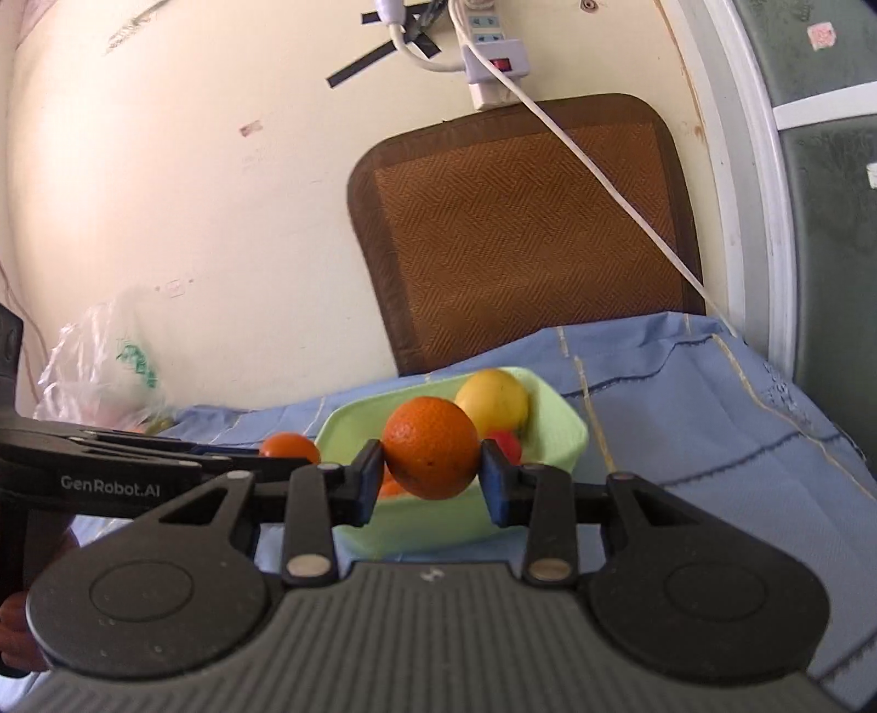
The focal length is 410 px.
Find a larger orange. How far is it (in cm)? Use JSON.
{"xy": [431, 441], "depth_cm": 13.1}
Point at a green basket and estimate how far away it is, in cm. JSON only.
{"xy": [406, 523], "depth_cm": 20.3}
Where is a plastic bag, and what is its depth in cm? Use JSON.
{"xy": [102, 379], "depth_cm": 50.9}
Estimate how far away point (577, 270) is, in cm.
41.8
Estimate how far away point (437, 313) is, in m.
0.455
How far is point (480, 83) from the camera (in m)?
0.349
